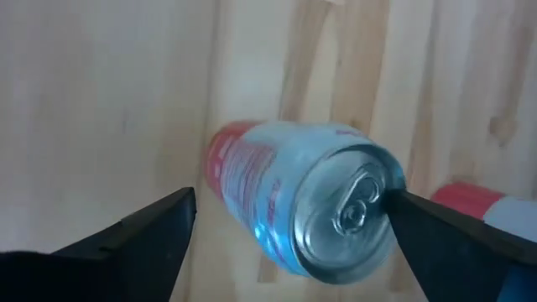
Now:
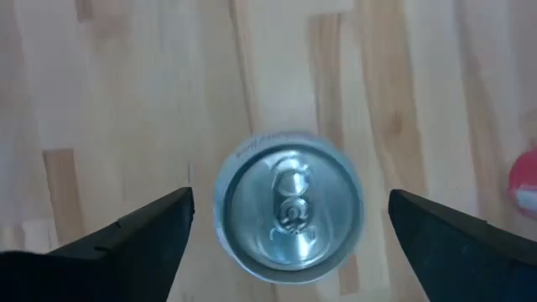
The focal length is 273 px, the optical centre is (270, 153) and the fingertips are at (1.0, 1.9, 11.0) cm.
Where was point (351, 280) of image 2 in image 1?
[270, 270]
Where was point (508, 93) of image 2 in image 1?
[449, 129]
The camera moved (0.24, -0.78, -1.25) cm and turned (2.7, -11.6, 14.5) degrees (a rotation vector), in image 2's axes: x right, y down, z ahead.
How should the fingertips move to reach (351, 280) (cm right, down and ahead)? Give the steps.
Same point in image 1: (270, 270)
Lens distortion: small
With the camera's turn undone = (270, 270) rotated by (-2.7, 11.6, -14.5) degrees = (359, 278)
Parallax in x = 359 - 351 = 8 px, too small to triangulate
Depth ≈ 23.2 cm
Right of the camera ≈ 7.0 cm
Down from the camera ≈ 10.9 cm
From the fingertips = (right, down, depth) - fingertips = (7.0, 10.9, 23.2) - (1.0, 1.9, 11.0) = (6.0, 9.0, 12.2) cm
Between the fingers? no
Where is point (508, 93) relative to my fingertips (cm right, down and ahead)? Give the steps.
Same point in image 1: (449, 129)
Lens distortion: small, but the parallax is too slight for a reliable depth
Depth ≈ 23.4 cm
Right of the camera ≈ 20.7 cm
Down from the camera ≈ -5.2 cm
From the fingertips = (right, down, depth) - fingertips = (20.7, -5.2, 23.4) - (1.0, 1.9, 11.0) = (19.7, -7.1, 12.4) cm
Between the fingers? no
